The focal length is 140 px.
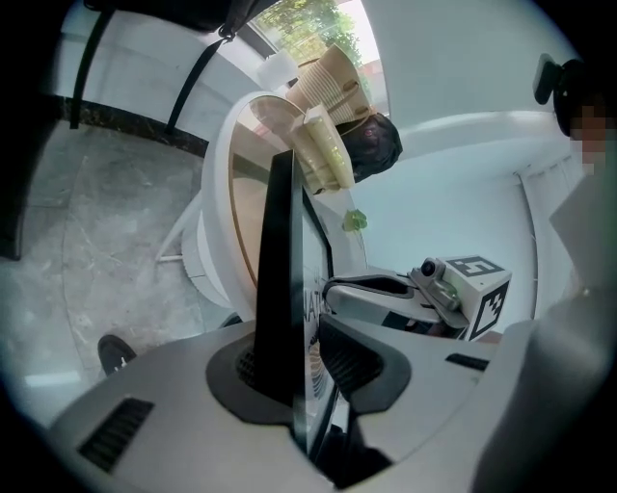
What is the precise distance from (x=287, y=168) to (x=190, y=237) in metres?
0.356

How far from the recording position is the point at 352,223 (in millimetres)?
525

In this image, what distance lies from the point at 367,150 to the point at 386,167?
0.129 meters

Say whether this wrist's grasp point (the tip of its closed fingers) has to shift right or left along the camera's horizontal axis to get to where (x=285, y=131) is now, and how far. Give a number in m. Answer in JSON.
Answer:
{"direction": "left", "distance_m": 0.057}

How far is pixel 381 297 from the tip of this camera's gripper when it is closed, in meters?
0.060

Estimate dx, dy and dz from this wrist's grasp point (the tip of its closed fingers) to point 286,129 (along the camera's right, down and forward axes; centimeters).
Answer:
(-5.5, -30.7, 16.6)

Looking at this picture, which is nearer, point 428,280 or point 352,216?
point 428,280

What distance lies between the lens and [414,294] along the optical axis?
127mm

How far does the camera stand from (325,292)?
13.3 centimetres

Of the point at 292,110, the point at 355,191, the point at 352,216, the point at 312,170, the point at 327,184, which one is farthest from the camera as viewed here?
the point at 355,191

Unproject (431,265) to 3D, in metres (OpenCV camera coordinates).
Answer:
(0.139, 0.025, 0.135)

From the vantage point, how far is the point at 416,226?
1530 mm

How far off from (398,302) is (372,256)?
188.5 cm

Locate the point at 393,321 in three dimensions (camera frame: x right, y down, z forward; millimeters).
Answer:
(74, 68, 107)

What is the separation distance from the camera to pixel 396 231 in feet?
5.452

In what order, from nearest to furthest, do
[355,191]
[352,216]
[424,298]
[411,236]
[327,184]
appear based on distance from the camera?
[424,298] < [327,184] < [352,216] < [355,191] < [411,236]

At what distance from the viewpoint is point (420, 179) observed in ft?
3.331

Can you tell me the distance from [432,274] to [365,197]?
54.56 inches

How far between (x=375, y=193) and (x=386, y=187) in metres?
0.126

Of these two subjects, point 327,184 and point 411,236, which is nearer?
point 327,184

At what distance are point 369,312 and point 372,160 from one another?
2.269 ft

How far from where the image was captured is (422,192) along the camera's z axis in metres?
1.284

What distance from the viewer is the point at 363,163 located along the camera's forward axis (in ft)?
2.050

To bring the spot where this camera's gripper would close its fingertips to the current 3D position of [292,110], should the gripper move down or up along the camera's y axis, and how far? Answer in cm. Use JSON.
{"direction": "up", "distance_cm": 35.3}

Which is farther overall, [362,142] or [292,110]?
[362,142]

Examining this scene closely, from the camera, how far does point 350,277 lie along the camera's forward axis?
148 mm

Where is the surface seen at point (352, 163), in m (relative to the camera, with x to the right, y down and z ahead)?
(0.218, -0.392, 0.649)
